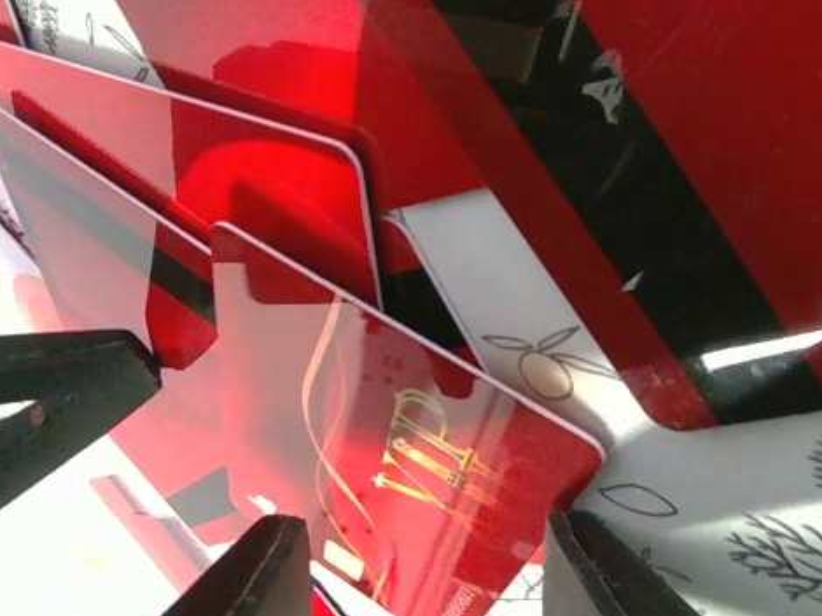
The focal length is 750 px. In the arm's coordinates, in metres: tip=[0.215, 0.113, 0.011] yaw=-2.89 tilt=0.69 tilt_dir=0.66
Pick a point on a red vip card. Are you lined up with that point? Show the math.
Red vip card: pixel (385, 445)
Where the gripper would land if it went straight down: (476, 506)
Offset right in the picture ≈ -0.016 m
Offset up in the picture ≈ 0.001 m
Picture right, in the arm's axes = (cos(yaw), sin(yaw)) = (cos(-2.89), sin(-2.89)) = (-0.969, -0.249)
Picture up, in the arm's axes = (-sin(yaw), cos(yaw)) = (0.249, -0.969)
Move = offset right × picture right + offset up × picture up = -0.016 × (-0.969, -0.249) + 0.001 × (0.249, -0.969) = (0.016, 0.003) m
New position = tip + move = (0.215, 0.113) + (0.016, 0.003) = (0.231, 0.116) m
Distance to move = √(0.016² + 0.003²) = 0.016 m
Lined up (within 0.02 m)? 0.016 < 0.02, so yes
